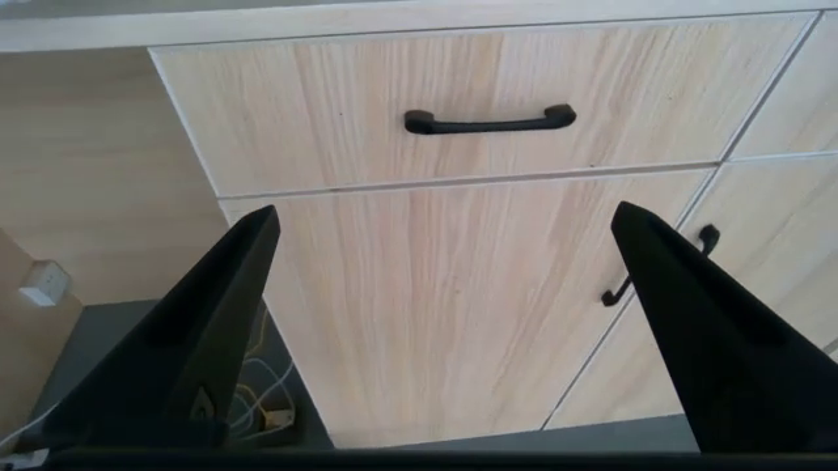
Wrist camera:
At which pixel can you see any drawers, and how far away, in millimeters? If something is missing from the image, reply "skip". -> (327, 132), 331 mm
